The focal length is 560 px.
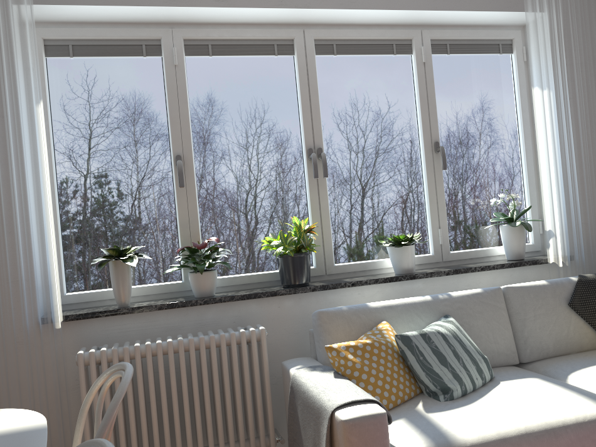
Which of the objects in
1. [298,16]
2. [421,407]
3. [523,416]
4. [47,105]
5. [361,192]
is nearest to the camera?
[523,416]

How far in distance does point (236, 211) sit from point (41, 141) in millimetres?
1063

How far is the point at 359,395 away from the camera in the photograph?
2.03m

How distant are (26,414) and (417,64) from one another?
112 inches

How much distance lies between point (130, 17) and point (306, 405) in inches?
85.7

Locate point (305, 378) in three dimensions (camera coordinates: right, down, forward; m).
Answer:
(0.03, 0.66, 2.35)

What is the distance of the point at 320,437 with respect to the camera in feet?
6.71

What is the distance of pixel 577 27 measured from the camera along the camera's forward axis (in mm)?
3419

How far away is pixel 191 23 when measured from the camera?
3120 millimetres

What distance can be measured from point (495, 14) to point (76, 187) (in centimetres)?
266

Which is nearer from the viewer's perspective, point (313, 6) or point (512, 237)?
point (313, 6)

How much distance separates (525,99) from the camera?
3633 millimetres

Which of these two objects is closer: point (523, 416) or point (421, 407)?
point (523, 416)

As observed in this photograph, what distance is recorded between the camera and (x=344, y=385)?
2.16 meters

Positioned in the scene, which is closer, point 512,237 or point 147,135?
point 147,135

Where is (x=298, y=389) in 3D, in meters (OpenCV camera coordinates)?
(0.00, 0.71, 2.35)

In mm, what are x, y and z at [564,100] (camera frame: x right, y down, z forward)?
(1615, -745, 3368)

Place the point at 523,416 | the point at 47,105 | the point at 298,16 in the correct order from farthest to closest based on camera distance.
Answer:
the point at 298,16 > the point at 47,105 > the point at 523,416

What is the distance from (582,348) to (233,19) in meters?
2.60

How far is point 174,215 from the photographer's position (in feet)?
10.1

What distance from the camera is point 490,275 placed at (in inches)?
129

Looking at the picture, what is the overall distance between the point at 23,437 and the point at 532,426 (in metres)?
1.70

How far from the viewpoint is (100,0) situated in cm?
279
